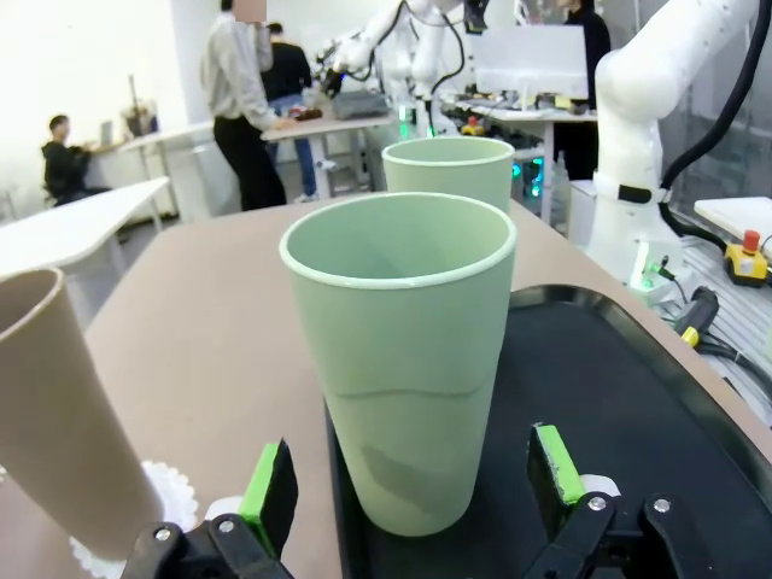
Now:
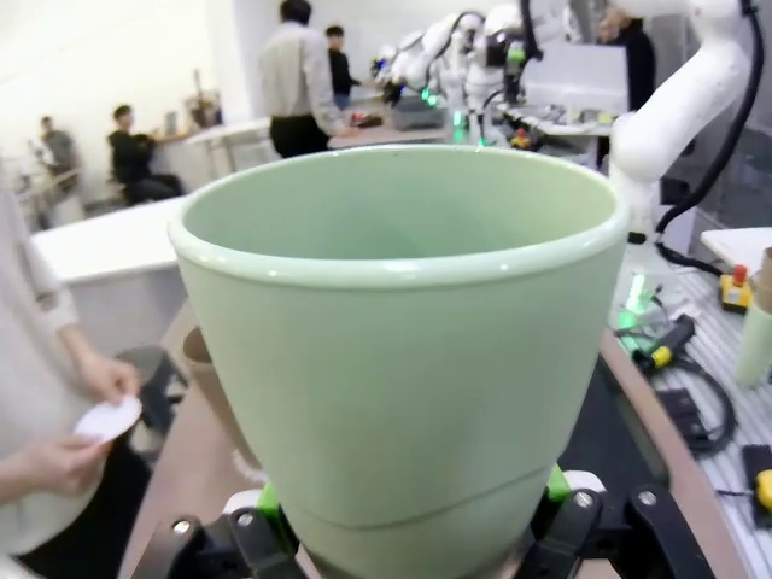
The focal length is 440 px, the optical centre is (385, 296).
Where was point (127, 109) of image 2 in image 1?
[62, 119]
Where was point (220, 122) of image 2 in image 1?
[155, 129]
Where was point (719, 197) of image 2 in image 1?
[679, 187]
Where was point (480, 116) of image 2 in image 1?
[428, 103]
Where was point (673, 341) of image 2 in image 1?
[699, 321]
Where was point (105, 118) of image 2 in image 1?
[41, 129]
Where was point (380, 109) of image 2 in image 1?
[320, 102]
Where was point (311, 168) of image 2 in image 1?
moved
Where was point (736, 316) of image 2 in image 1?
[750, 291]
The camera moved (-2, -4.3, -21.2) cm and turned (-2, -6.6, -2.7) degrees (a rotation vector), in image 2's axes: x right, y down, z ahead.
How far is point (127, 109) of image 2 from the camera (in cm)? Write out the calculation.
Match in image 1: (62, 119)
Lens distortion: too large to triangulate
Depth by eye ≈ 329.6 cm
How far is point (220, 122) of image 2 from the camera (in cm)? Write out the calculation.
Match in image 1: (155, 129)
Lens distortion: too large to triangulate
Depth by eye ≈ 351.2 cm
